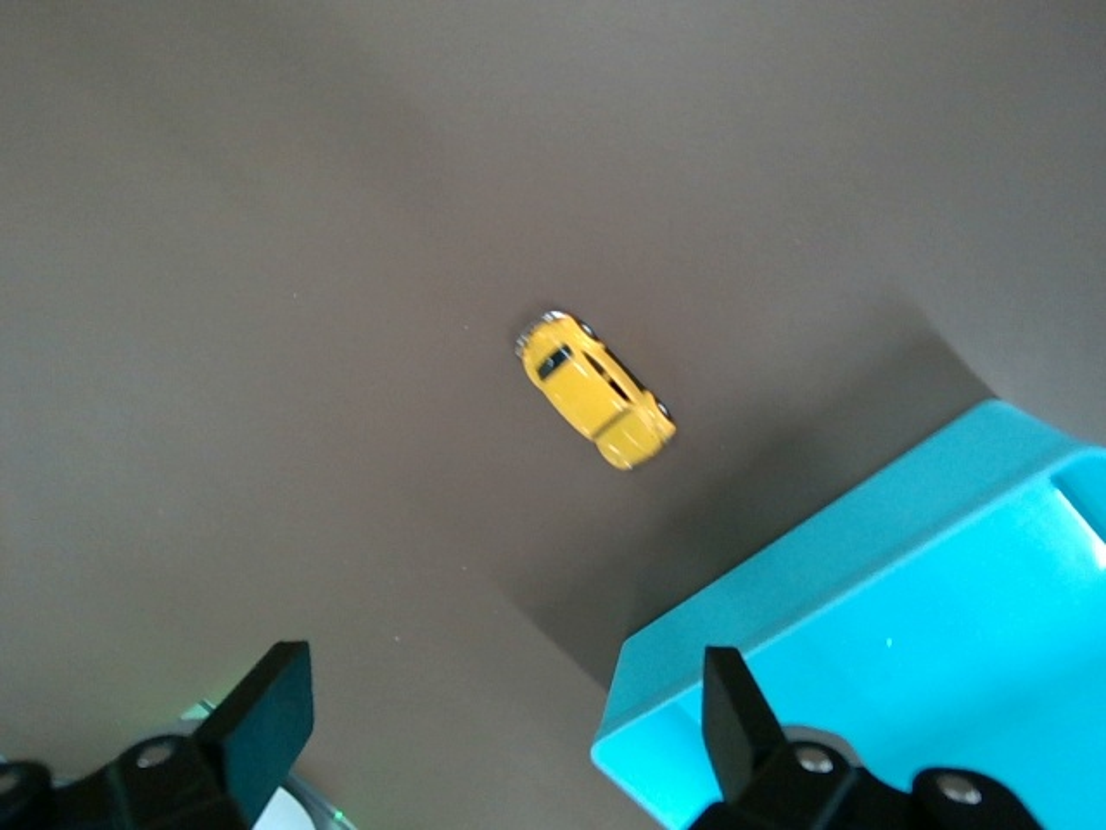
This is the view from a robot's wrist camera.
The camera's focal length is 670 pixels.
**Tell me the width of the yellow beetle car seen at (597,391) in the real world.
A. 4.9 centimeters
B. 8.0 centimeters
C. 3.0 centimeters**
A

**In the real world, how long is the yellow beetle car seen at (597,391)?
A. 17.9 centimeters
B. 11.1 centimeters
C. 28.7 centimeters**
B

**How far do you reckon the yellow beetle car seen at (597,391) is from the turquoise bin seen at (899,640)?
A. 27.6 centimeters
B. 42.5 centimeters**
A

